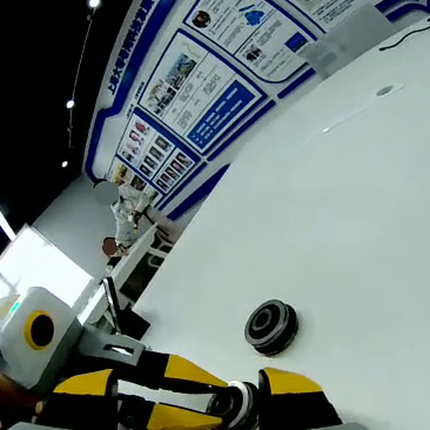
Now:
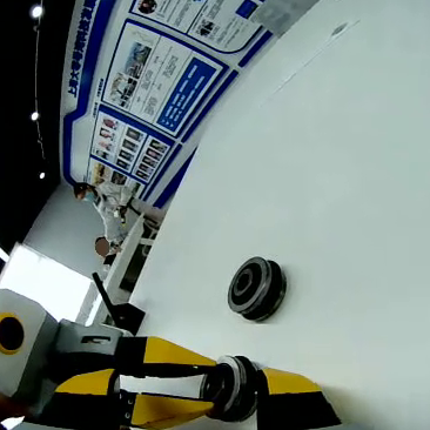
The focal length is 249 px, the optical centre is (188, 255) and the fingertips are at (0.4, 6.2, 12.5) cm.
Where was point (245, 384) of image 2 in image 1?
[251, 408]
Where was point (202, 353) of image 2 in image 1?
[216, 374]
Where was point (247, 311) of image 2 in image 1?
[261, 346]
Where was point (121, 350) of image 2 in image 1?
[142, 362]
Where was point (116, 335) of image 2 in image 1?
[140, 348]
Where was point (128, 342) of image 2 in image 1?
[150, 356]
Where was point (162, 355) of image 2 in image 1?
[181, 372]
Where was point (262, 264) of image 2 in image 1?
[281, 308]
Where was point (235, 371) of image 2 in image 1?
[244, 395]
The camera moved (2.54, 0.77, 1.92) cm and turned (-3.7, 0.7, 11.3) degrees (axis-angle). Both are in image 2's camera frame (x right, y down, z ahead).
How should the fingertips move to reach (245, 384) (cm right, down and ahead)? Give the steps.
In image 1: (251, 408)
Lens distortion: too large to triangulate
Estimated depth ≈ 12.2 cm
Right of the camera ≈ 3.1 cm
Down from the camera ≈ 7.2 cm
Offset = (right, down, depth) − fingertips = (3.1, 7.2, 12.2) − (0.4, 6.2, 12.5) = (2.7, 1.0, -0.3) cm
If I closed now, would that point be between the fingertips? maybe
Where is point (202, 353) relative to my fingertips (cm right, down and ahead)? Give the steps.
In image 1: (216, 374)
Lens distortion: too large to triangulate
Estimated depth ≈ 21.0 cm
Right of the camera ≈ 1.3 cm
Down from the camera ≈ 8.7 cm
Offset = (right, down, depth) − fingertips = (1.3, 8.7, 21.0) − (0.4, 6.2, 12.5) = (0.9, 2.5, 8.5) cm
If I closed now, would that point be between the fingertips? no
